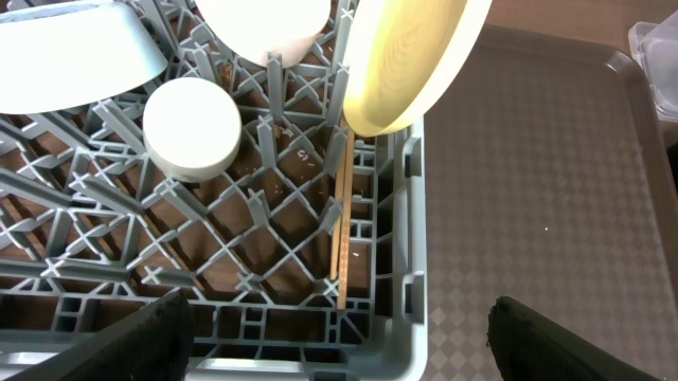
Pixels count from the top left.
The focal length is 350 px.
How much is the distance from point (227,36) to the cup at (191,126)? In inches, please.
3.9 in.

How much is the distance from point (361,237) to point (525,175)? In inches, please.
7.5 in.

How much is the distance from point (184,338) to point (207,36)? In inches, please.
12.8 in.

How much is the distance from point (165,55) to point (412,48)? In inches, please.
9.1 in.

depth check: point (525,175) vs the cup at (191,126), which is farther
Point (525,175).

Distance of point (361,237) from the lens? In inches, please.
12.1 in.

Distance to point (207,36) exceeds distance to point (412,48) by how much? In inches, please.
3.0 in.

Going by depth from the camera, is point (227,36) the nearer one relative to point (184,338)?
No.

